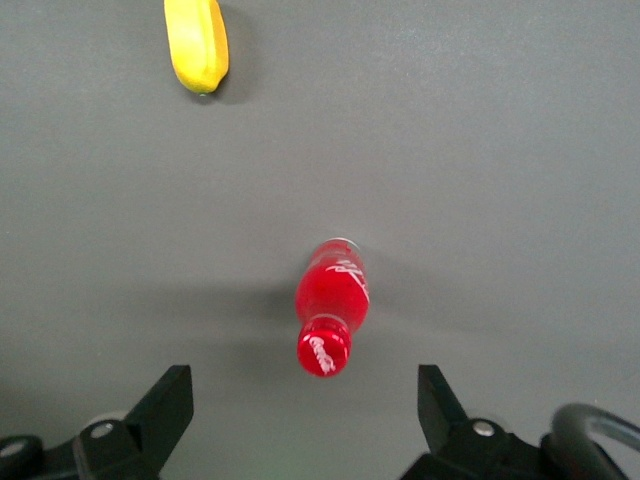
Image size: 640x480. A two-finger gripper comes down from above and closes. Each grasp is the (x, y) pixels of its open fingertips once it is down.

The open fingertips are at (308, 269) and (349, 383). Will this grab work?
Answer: Yes

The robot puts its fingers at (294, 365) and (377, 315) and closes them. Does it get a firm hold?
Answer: Yes

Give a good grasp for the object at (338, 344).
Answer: [[280, 282], [377, 366]]

